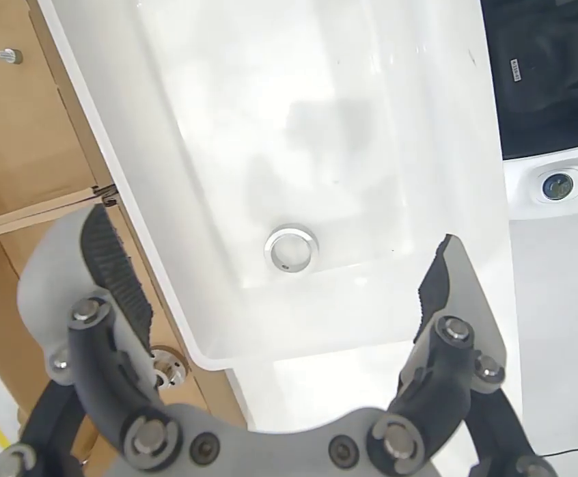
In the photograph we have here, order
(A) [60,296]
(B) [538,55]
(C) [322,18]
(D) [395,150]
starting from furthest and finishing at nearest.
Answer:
(B) [538,55], (D) [395,150], (C) [322,18], (A) [60,296]

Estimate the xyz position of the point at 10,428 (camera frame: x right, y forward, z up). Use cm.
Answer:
(-145.0, 158.6, -99.5)

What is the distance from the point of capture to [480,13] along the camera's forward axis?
0.225m

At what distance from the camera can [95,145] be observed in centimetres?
23.3

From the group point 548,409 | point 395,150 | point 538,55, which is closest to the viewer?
point 395,150

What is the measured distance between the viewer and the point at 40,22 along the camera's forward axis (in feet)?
0.653

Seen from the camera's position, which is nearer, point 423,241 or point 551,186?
point 423,241

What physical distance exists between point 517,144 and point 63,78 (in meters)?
0.677

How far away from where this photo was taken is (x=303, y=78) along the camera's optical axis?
9.94 inches

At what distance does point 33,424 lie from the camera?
7.1cm

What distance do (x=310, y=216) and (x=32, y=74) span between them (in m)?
0.285

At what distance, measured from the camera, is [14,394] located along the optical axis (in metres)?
0.343

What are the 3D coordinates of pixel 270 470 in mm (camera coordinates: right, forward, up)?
(-3, 58, -41)

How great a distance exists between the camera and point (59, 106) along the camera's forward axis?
0.905 feet

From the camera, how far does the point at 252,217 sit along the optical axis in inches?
11.77

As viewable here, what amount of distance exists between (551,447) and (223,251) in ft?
6.046

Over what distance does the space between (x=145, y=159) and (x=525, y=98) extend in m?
0.668

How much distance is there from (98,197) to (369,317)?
0.264 meters

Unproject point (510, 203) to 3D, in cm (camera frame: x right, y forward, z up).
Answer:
(40.9, 60.7, 6.5)

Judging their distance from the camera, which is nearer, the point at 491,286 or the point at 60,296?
the point at 60,296

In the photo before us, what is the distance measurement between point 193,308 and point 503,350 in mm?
207

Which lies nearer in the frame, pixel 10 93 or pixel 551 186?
pixel 10 93

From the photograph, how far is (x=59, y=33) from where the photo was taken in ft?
0.557
